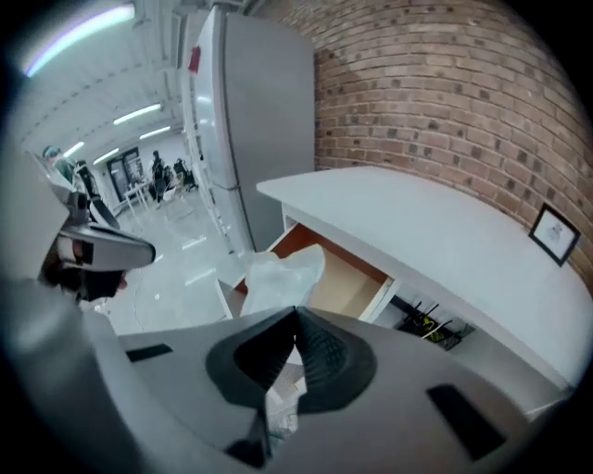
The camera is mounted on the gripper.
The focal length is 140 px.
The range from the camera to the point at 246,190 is 2.0 feet.
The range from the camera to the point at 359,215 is 0.6 feet.
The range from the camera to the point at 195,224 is 6.3 feet.
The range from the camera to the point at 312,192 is 0.9 feet.
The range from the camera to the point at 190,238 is 5.4 feet.
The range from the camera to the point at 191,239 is 5.3 feet.
